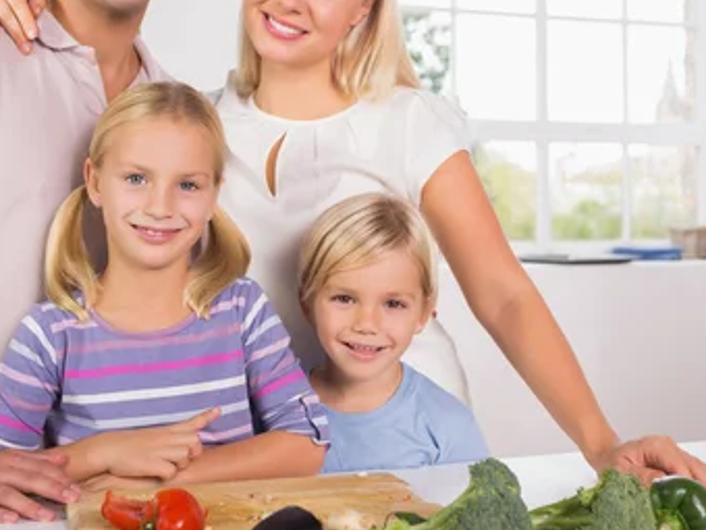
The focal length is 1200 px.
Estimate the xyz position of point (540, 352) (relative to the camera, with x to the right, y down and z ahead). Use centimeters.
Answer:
(30, 14, 192)

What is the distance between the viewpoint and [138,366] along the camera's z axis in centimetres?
177

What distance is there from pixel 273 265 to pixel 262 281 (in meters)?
0.03

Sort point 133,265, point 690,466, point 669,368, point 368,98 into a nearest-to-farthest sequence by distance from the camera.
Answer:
point 690,466 < point 133,265 < point 368,98 < point 669,368

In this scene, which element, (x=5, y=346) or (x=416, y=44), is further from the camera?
(x=416, y=44)

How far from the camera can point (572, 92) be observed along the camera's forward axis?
199 inches

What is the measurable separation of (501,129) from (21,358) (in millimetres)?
3392

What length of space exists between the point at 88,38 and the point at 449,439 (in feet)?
2.98

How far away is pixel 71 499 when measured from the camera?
4.55ft

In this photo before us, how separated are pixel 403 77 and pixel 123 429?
857 mm

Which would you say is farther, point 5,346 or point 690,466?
point 5,346

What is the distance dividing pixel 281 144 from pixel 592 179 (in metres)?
3.24

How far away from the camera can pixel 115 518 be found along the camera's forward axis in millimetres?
1256

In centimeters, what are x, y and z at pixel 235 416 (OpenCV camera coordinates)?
(-18, 23, 182)

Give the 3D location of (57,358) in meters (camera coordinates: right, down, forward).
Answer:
(-0.43, 0.14, 1.74)

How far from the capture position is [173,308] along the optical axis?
1.82 meters

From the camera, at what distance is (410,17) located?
473 cm

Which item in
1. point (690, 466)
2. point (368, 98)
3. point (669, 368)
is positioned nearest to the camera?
point (690, 466)

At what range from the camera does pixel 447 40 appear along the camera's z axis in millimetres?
4791

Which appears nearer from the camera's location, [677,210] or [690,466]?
[690,466]

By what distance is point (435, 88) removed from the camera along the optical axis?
189 inches

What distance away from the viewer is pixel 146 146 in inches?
69.0

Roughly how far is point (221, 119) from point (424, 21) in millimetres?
2854
